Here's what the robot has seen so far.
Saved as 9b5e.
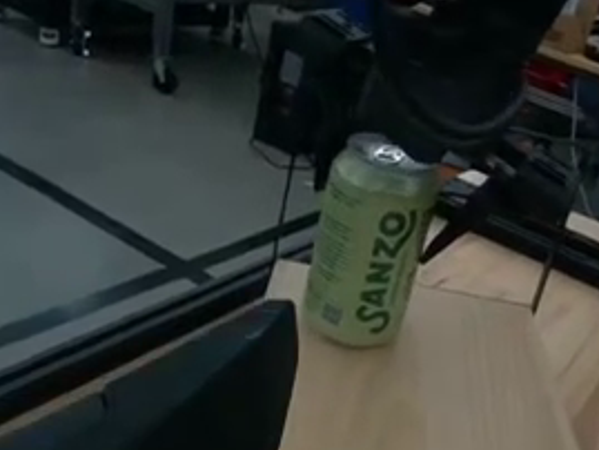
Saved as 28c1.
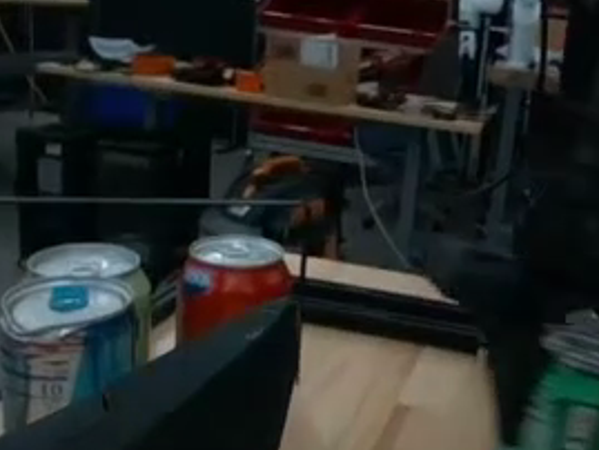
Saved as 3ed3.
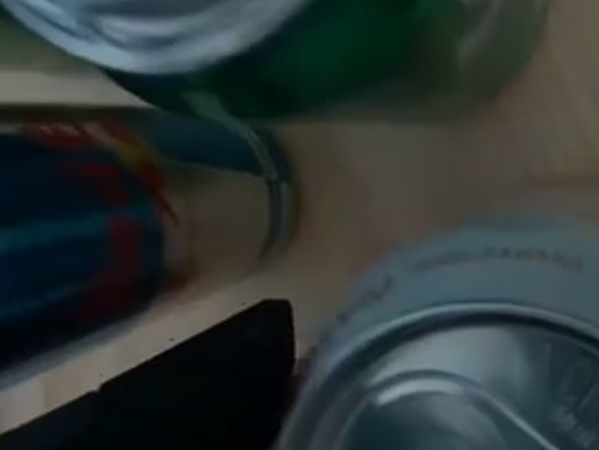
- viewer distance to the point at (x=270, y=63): 7.8 centimetres.
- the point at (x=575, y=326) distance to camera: 6.9 centimetres.
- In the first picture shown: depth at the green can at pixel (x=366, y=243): 42.7 centimetres.
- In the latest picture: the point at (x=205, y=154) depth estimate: 17.6 centimetres.
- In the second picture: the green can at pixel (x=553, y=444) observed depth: 34.0 centimetres.
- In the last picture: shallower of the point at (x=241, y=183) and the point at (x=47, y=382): The point at (x=241, y=183).
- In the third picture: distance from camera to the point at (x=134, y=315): 15.7 centimetres.
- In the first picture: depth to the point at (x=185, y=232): 252.7 centimetres.
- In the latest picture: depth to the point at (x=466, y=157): 19.2 centimetres.
